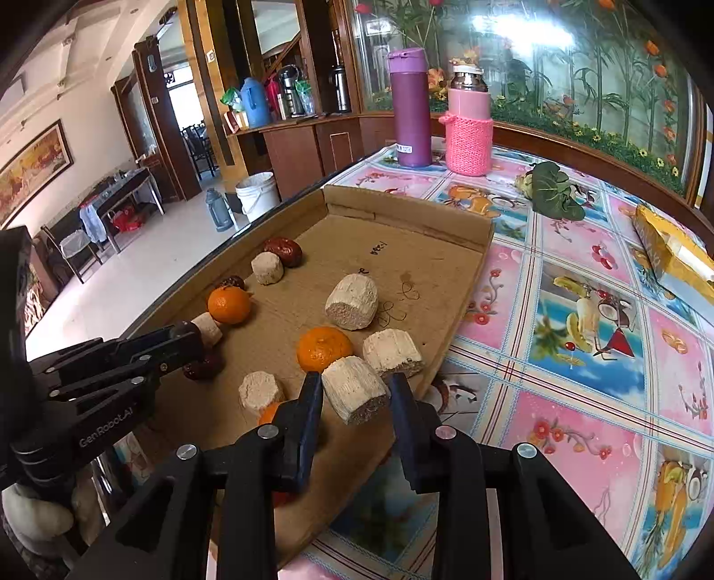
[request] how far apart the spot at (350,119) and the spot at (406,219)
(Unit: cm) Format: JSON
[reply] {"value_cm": 128.9}
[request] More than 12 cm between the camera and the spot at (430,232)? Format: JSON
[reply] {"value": true}
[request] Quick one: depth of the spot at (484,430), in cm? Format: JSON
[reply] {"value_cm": 13.5}
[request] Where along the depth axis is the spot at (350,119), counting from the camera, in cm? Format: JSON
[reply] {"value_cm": 119.4}
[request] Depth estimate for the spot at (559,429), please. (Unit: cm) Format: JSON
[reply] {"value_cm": 12.2}
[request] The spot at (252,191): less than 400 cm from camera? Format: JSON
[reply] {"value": true}
